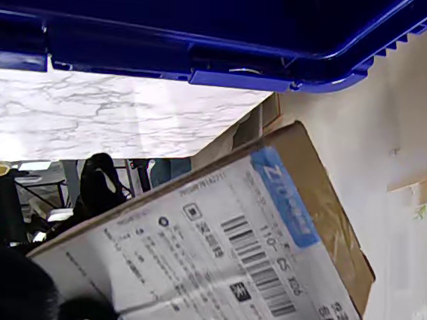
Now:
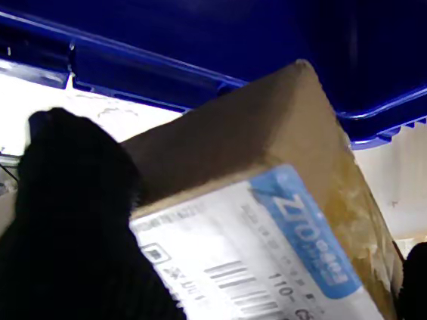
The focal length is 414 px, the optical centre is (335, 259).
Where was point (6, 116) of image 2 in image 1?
[13, 128]
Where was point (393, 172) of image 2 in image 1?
[391, 118]
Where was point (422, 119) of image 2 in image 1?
[391, 44]
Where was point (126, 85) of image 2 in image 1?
[101, 57]
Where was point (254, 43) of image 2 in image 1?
out of view
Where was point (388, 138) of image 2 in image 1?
[363, 72]
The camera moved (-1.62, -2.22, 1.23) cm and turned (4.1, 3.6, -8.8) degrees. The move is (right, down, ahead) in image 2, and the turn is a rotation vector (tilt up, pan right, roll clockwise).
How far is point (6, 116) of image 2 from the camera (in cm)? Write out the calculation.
Same point in image 1: (13, 128)
Lens distortion: small
Corrected for the turn = (13, 128) rotated by (-4.1, -3.6, 8.8) degrees = (1, 104)
Shift in y = 104 - 116 = -12 px
Pixels from centre = 104 - 259 = -155 px
Depth = (focal length · move down - pixels from centre · move ahead) / shift = (414 · (-2.22) - (-155) · 1.23) / (-12) = (-919.08 - (-190.65)) / (-12) = -728.43 / (-12) = 60.7 cm
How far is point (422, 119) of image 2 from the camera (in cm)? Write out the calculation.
Same point in image 1: (391, 44)
Lens distortion: small
Corrected for the turn = (391, 44) rotated by (-4.1, -3.6, 8.8) degrees = (392, 90)
Shift in x = 392 - 422 = -30 px
Pixels from centre = 392 - 335 = 57 px
Depth = (focal length · move right - pixels from centre · move ahead) / shift = (414 · (-1.62) - 57 · 1.23) / (-30) = (-670.68 - 70.11) / (-30) = -740.79 / (-30) = 24.7 cm
